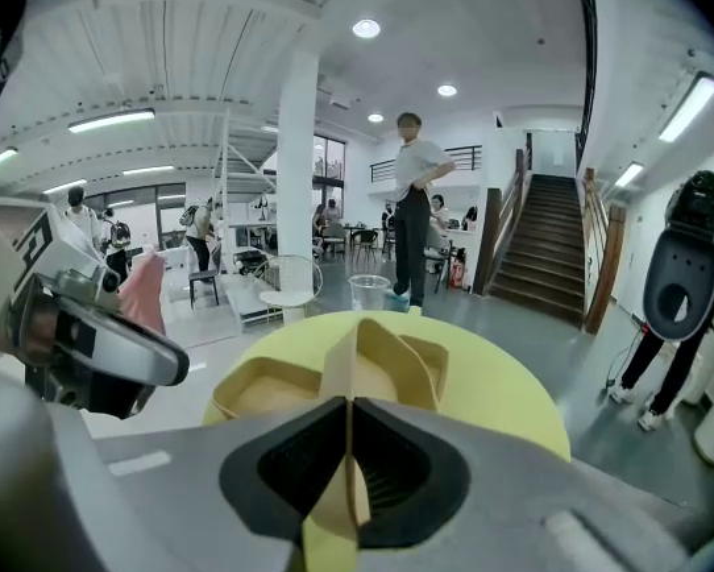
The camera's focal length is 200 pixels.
Q1. Is the camera more than 7 ft away from the spot at pixel <220, 376>?
A1. No.

Q2. Depth to the person at <412, 203>, please. A rough figure will do.
A2. 5 ft.

Q3. quick q: the spot at pixel <237, 190> under 3 ft from the cam?
A3. No.

Q4. How much is the distance from the person at <412, 203> to the spot at pixel <258, 320>? A rough figure will do.
A4. 6 ft.

Q5. how far apart the spot at pixel <220, 376> and the spot at pixel <289, 392>
A rough figure will do.
A5. 4 ft.

Q6. Find how much deeper the spot at pixel <513, 269> is than the spot at pixel <289, 392> in this image. A rough figure will do.
A6. 7 ft.

Q7. Tell me the distance from the camera to the spot at pixel <258, 320>. A rough figure will do.
A7. 6 ft.

